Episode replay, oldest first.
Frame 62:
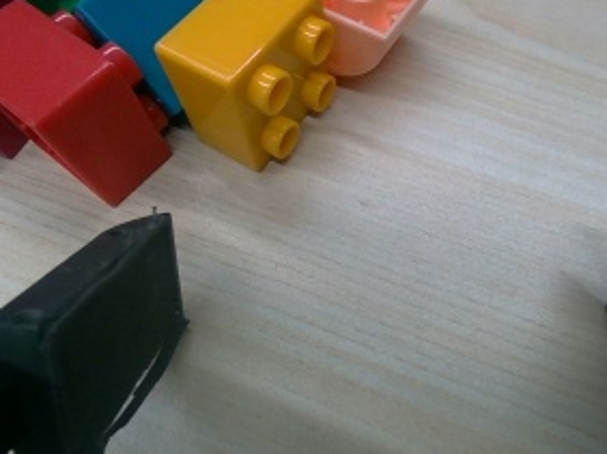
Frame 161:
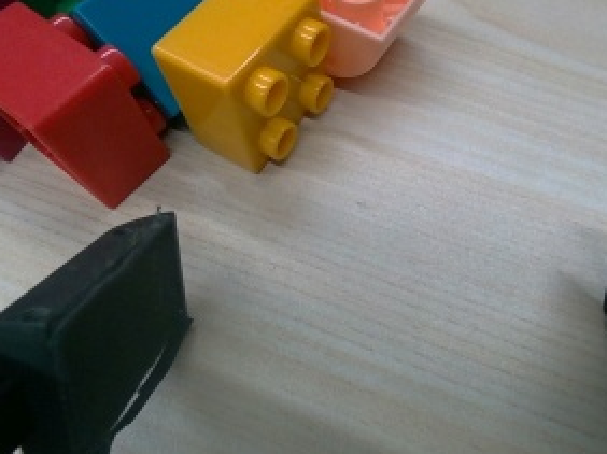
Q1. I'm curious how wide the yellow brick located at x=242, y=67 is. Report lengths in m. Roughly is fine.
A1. Around 0.04 m across.

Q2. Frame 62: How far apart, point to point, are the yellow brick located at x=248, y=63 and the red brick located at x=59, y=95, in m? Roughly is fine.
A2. About 0.03 m, straight-line.

